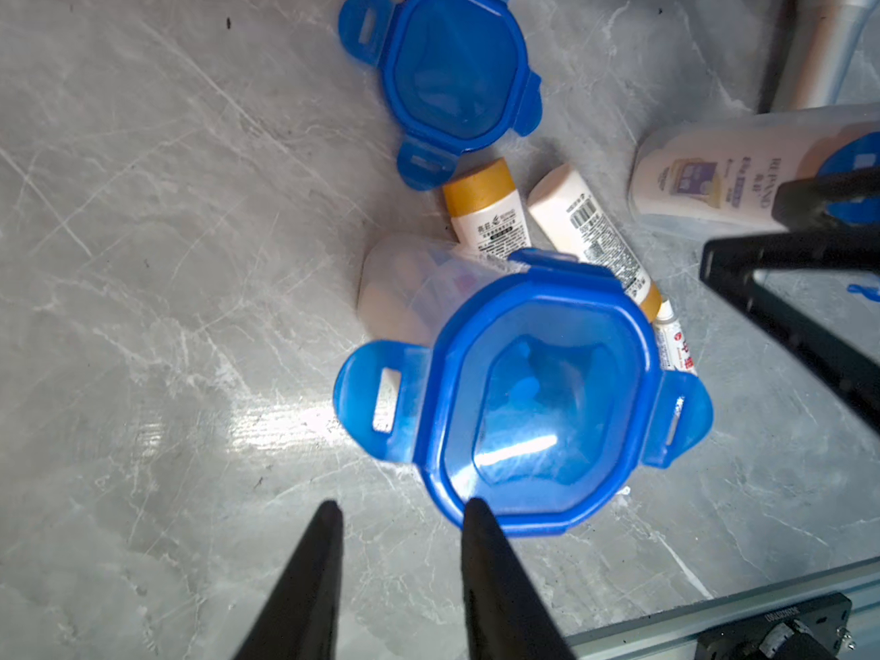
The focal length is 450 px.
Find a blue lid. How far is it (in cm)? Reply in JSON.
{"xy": [444, 45], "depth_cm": 24.8}
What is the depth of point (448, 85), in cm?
25.1
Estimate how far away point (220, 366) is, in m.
0.25
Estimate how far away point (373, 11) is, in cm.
23.8
